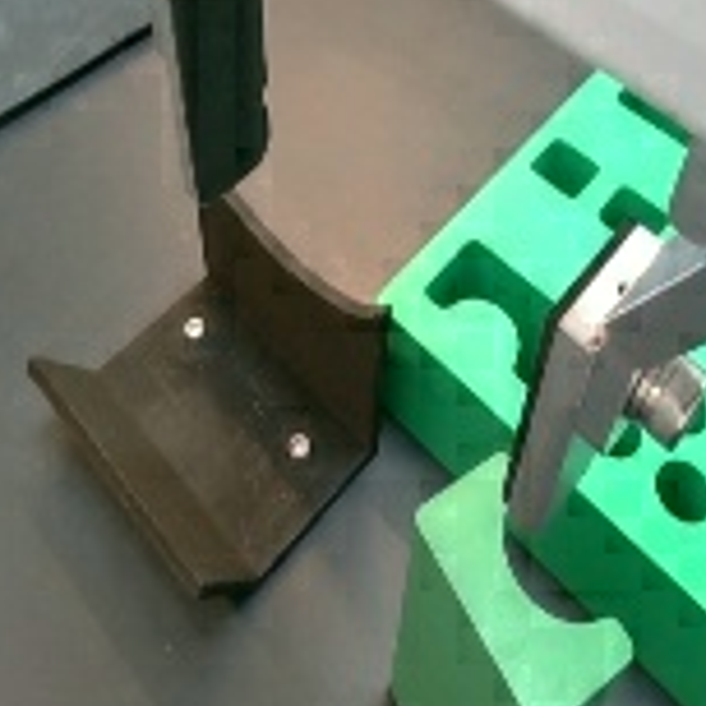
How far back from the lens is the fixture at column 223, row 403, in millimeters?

Approx. 342 millimeters

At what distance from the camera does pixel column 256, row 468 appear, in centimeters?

Approx. 32.5 centimeters

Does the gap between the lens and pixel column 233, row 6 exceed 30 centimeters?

No

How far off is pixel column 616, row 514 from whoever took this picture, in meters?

Approx. 0.271 meters

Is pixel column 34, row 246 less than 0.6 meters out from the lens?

Yes

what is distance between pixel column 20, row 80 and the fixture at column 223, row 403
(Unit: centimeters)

Approx. 23.2 centimeters

